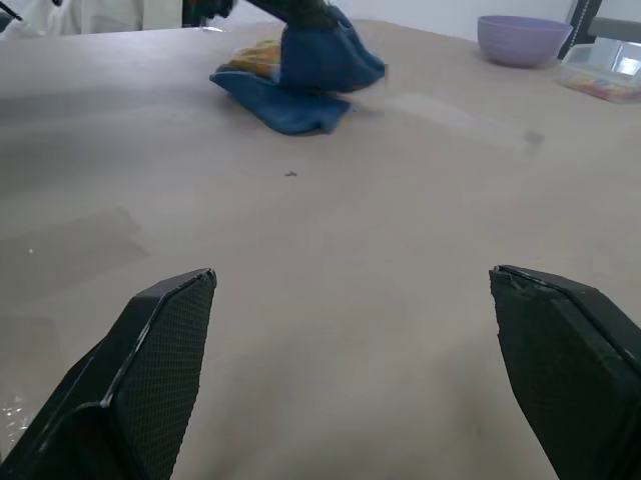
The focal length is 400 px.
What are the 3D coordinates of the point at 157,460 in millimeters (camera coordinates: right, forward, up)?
(-27, 65, -37)

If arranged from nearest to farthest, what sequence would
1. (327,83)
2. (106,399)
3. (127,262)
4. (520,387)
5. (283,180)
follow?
(106,399)
(520,387)
(127,262)
(283,180)
(327,83)

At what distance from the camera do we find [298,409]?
11.6 centimetres

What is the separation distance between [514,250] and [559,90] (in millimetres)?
368

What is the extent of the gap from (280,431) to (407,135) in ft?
0.899

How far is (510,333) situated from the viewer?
0.291ft

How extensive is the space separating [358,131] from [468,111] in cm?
12.9

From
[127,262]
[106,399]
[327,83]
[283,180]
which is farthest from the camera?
[327,83]

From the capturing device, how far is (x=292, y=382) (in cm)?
12.4

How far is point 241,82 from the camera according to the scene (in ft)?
1.178

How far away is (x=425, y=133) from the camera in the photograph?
331 mm

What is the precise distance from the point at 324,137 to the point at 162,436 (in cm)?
27.8

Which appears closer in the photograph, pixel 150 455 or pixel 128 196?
pixel 150 455

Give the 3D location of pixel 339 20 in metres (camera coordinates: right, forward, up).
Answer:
(0.021, 0.329, 0.187)

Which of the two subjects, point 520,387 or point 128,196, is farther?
point 128,196

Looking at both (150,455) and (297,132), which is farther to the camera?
(297,132)

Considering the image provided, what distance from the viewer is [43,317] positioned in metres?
0.161

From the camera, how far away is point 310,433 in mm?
110

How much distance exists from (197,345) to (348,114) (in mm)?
312

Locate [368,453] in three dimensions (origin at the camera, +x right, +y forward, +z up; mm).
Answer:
(15, 107, -59)

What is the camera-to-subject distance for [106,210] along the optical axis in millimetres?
223

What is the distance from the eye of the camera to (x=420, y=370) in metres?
0.129

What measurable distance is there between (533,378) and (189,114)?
34.3 centimetres
